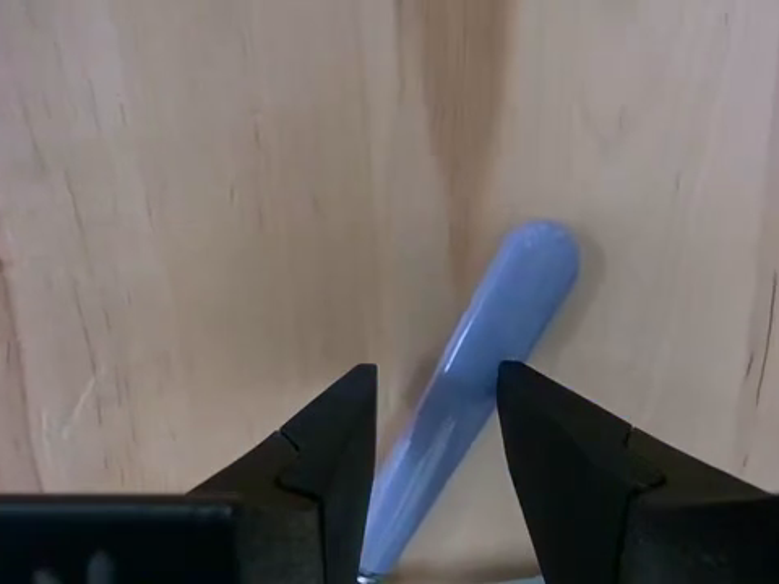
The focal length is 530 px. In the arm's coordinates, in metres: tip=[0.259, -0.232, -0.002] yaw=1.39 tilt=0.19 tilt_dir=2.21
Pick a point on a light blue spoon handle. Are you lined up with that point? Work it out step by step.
Light blue spoon handle: pixel (534, 266)
Spot straight below the gripper: (437, 376)
Gap right in the picture ≈ 0.020 m
Gap up in the picture ≈ 0.025 m
Picture right, in the arm's axes = (cos(yaw), sin(yaw)) = (cos(1.39), sin(1.39)) = (0.180, 0.984)
Picture up, in the arm's axes = (-sin(yaw), cos(yaw)) = (-0.984, 0.180)
Move = gap right × picture right + gap up × picture up = 0.020 × (0.180, 0.984) + 0.025 × (-0.984, 0.180) = (-0.021, 0.024) m
Goal = tip + move = (0.259, -0.232) + (-0.021, 0.024) = (0.238, -0.208) m
Length of the move = √((-0.021)² + 0.024²) = 0.032 m
Lined up (within 0.02 m)? 0.032 ≥ 0.02, so no
